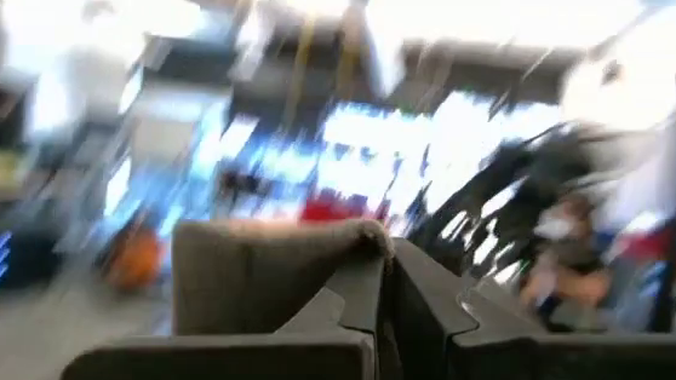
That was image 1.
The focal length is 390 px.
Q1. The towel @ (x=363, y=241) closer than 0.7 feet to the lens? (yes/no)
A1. yes

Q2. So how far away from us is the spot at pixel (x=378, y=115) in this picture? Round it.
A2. 11 feet

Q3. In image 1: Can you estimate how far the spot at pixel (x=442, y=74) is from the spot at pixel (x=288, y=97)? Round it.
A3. 4 feet

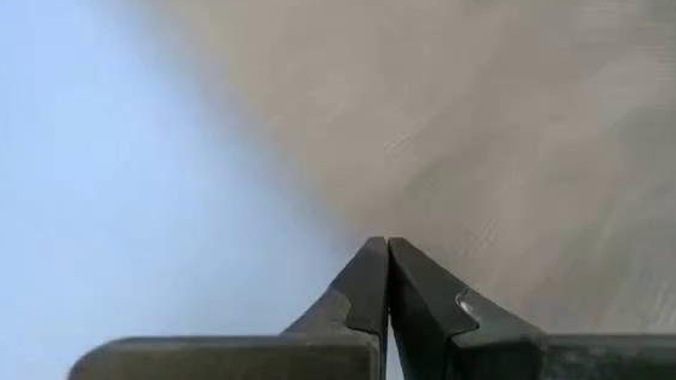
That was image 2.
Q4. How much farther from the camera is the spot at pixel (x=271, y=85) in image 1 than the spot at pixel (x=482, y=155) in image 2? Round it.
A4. 11 feet

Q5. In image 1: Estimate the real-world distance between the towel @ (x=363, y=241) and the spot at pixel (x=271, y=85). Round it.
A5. 12 feet

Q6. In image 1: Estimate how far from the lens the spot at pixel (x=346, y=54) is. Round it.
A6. 11 feet

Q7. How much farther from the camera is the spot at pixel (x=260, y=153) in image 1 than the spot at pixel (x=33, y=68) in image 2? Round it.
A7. 11 feet

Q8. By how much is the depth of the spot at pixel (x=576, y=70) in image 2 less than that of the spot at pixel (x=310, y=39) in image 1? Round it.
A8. 11 feet

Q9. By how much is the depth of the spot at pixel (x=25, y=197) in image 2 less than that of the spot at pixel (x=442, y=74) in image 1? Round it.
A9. 11 feet

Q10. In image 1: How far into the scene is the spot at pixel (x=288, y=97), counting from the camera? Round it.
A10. 11 feet

